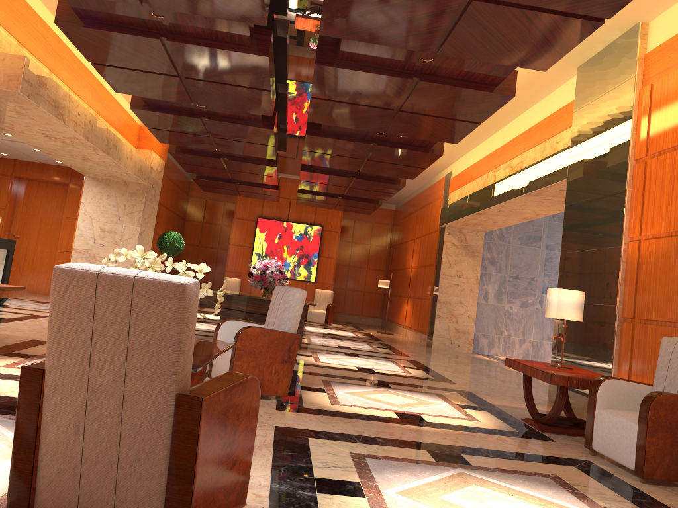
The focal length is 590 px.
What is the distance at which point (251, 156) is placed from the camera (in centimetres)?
1151

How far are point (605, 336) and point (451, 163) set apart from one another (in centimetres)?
776

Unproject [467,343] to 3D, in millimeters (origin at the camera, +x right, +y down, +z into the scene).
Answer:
(2840, 2509, 13006)

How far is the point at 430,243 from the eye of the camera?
46.8 ft

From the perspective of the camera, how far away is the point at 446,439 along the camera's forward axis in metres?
4.34

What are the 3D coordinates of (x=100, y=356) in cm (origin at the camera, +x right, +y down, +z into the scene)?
(-84, 44, 206)

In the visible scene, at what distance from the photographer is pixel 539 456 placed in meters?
4.18

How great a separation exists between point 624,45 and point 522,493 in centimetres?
511

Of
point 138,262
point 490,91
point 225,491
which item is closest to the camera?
point 225,491

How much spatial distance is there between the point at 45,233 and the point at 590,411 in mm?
13137

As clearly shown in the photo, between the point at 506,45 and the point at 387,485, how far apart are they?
3.78 meters

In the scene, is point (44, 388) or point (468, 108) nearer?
point (44, 388)

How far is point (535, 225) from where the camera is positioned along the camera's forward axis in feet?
44.5

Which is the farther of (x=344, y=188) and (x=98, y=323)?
(x=344, y=188)

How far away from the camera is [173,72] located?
6915mm

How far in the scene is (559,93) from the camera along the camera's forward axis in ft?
26.7

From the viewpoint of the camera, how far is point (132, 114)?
1217cm

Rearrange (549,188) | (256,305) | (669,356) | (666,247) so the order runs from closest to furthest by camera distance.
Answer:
(669,356)
(666,247)
(549,188)
(256,305)

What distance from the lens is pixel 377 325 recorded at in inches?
780

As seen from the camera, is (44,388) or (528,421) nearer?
(44,388)

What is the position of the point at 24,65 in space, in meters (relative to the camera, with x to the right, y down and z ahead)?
(-3.55, -1.87, 6.64)

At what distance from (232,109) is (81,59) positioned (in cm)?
288

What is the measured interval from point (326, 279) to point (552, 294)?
40.4ft
